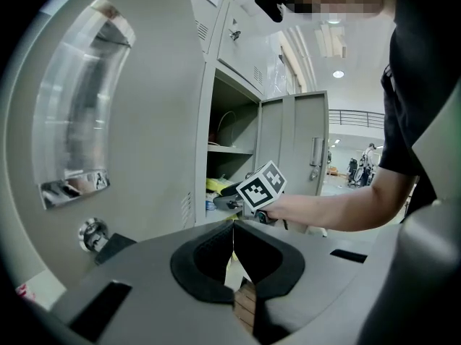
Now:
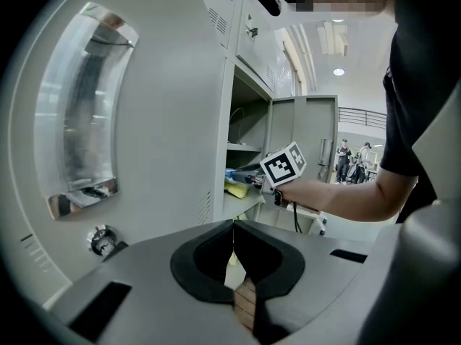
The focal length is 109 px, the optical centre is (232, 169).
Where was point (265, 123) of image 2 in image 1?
[255, 125]
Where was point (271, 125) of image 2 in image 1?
[261, 127]
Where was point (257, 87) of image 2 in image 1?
[243, 89]
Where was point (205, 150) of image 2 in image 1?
[181, 152]
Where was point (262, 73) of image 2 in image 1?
[248, 75]
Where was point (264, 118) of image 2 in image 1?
[255, 120]
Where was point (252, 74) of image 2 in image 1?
[236, 76]
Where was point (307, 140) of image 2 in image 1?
[297, 141]
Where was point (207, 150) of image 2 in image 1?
[184, 152]
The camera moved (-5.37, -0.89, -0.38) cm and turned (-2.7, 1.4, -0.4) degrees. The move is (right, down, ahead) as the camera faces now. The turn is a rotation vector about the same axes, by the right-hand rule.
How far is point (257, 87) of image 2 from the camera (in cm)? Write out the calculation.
Same point in image 1: (243, 89)
Lens distortion: too large to triangulate
Estimated depth ≈ 32.0 cm
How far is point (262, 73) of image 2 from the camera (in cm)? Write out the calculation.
Same point in image 1: (248, 75)
Lens distortion: too large to triangulate
Estimated depth ≈ 30.8 cm
